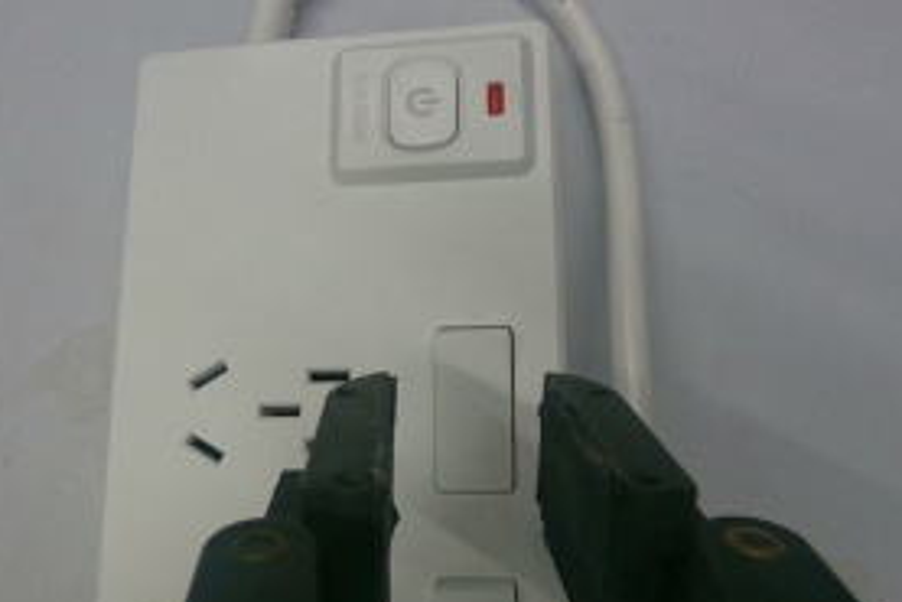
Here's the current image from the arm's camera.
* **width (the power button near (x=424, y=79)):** 1.3 centimeters.
